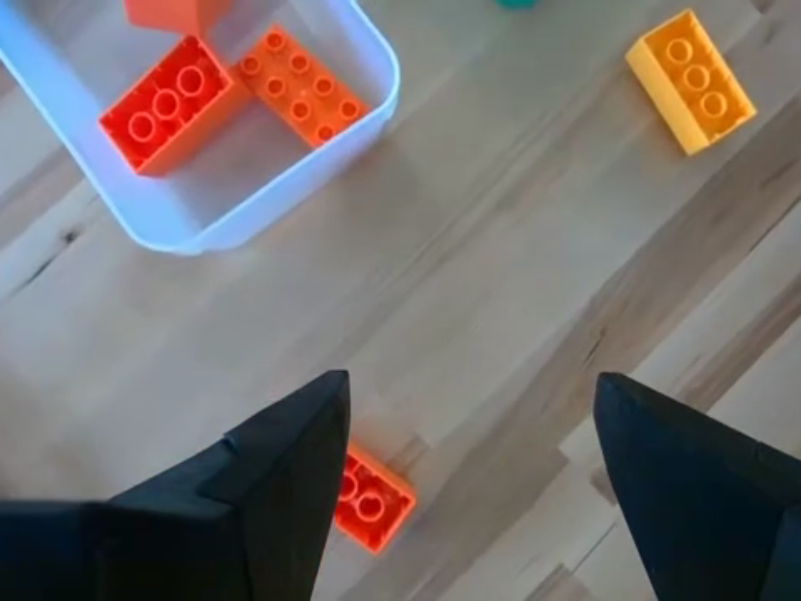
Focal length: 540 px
When the orange-red block at x=374, y=499 is moved to the yellow-orange block at x=695, y=77, does it go right or left in the photo?
Answer: Right
Considering only down and up in the image, which one backs the gripper off from the orange-red block at x=374, y=499?
Answer: Up
The yellow-orange block at x=695, y=77 stays where it is. Does the orange-red block at x=374, y=499 need to move up or down in the image to get there?
Answer: Up
Say the robot moves its gripper 0.09 m forward in the direction it's pointing. Would the fingertips end up past where they'd be level with the yellow-orange block at x=695, y=77? True or false?
Answer: False
